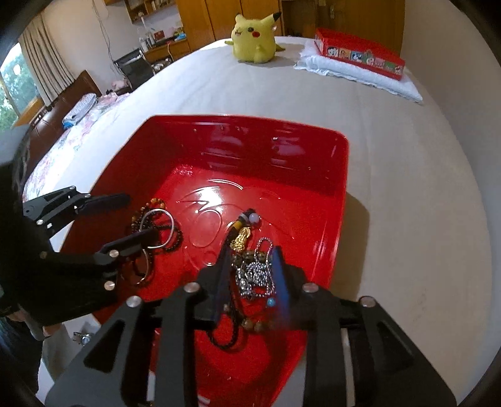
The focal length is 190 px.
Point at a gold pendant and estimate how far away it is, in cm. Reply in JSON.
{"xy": [237, 245], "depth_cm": 17.9}
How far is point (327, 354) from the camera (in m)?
0.04
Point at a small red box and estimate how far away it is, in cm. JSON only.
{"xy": [348, 53], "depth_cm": 32.7}
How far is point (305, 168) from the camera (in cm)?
19.8
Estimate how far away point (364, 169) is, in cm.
20.9
